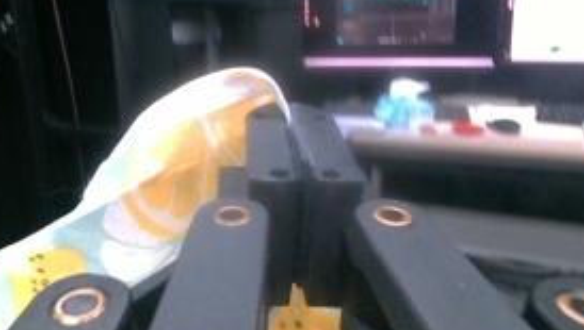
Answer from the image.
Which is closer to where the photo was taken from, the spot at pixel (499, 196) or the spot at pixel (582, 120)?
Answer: The spot at pixel (582, 120)
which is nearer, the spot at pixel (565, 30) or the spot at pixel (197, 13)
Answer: The spot at pixel (565, 30)
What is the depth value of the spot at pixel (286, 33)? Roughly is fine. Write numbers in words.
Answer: One hundred sixty-seven centimetres
